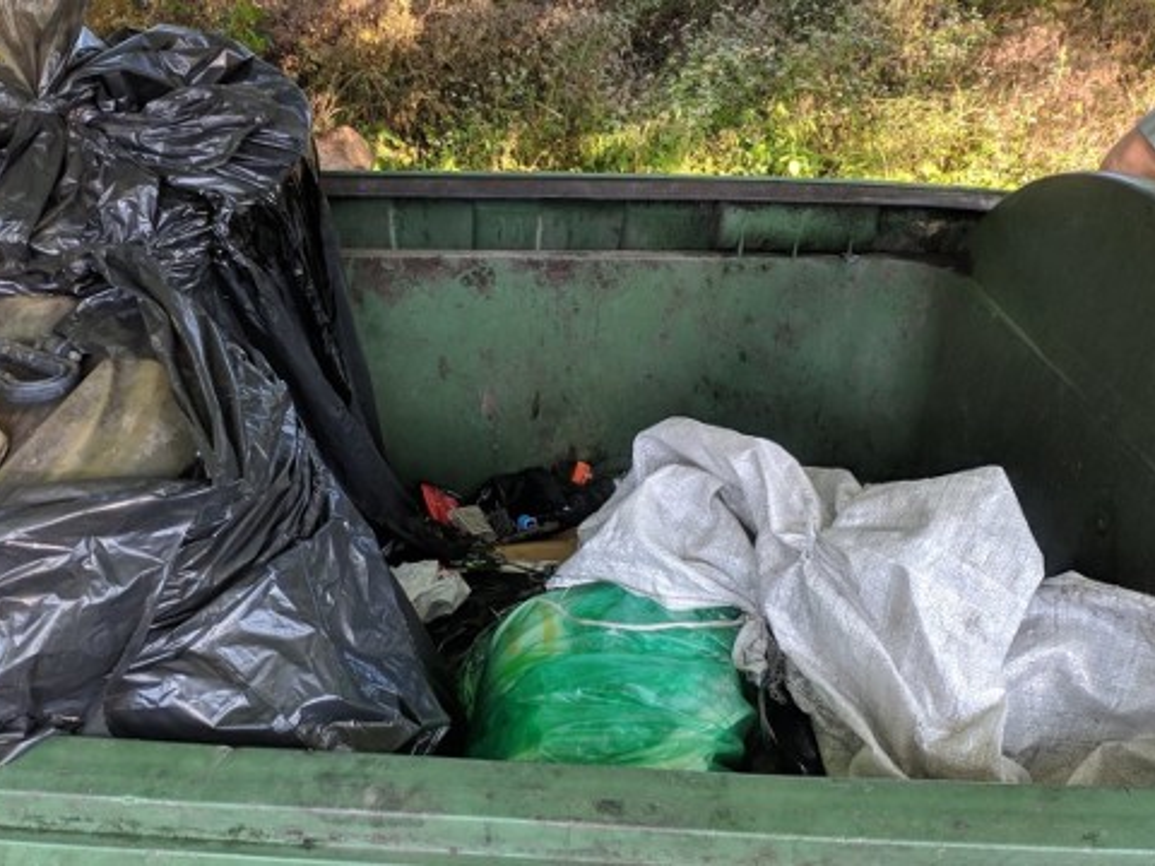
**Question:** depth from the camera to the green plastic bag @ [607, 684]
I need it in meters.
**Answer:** The camera is separated from the green plastic bag @ [607, 684] by 1.23 m.

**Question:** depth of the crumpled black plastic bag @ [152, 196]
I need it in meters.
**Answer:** The crumpled black plastic bag @ [152, 196] is at a depth of 1.28 m.

